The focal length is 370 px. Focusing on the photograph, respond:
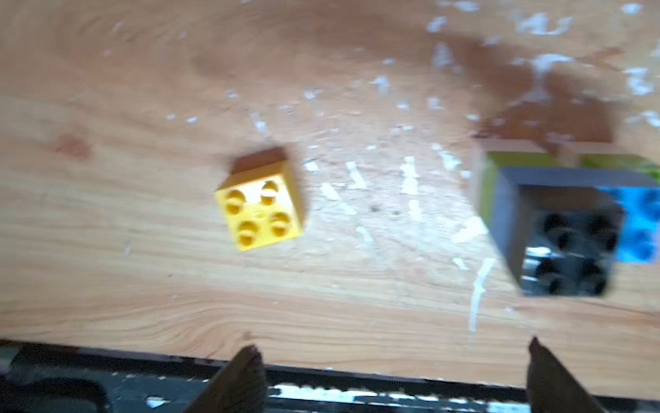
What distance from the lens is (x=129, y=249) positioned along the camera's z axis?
22.0cm

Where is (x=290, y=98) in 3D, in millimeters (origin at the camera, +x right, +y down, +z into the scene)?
(-18, -50, 179)

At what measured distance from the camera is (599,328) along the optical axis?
22.2cm

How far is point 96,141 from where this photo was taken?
19.6 cm

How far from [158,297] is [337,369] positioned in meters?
0.112

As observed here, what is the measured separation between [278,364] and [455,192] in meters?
0.148

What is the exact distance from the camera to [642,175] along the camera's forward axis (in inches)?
5.11

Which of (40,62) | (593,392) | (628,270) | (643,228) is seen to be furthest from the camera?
(593,392)

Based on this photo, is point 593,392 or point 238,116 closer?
point 238,116

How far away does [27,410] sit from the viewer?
26.3 centimetres

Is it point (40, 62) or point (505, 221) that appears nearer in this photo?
point (505, 221)

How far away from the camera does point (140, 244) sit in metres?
0.218

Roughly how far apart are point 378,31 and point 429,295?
0.143 m

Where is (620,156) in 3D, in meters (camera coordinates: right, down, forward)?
(0.137, -0.021, 0.152)

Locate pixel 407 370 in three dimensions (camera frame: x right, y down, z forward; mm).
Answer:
(52, 97, 244)

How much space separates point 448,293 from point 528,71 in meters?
0.126

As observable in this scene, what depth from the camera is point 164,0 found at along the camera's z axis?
165 millimetres

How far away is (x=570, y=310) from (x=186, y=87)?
248 mm

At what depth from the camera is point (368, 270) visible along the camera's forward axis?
0.215m

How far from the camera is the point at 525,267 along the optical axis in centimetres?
11.8

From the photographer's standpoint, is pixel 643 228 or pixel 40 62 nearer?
pixel 643 228

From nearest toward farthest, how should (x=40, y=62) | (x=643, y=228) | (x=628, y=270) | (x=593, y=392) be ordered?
1. (x=643, y=228)
2. (x=40, y=62)
3. (x=628, y=270)
4. (x=593, y=392)

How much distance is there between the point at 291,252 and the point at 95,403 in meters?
0.150
